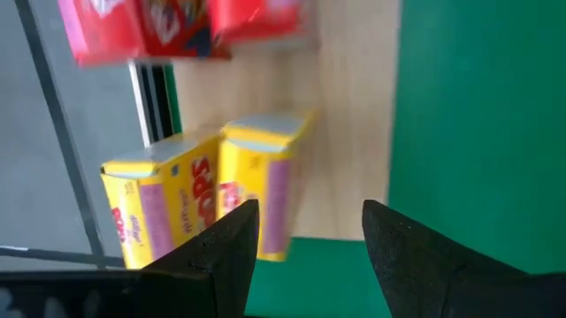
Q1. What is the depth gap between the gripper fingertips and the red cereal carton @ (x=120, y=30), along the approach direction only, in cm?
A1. Roughly 5.3 centimeters

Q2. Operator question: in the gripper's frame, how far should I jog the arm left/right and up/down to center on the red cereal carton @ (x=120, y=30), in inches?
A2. Left by 3.5 inches, up by 2.7 inches

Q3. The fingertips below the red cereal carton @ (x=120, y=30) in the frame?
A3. Yes

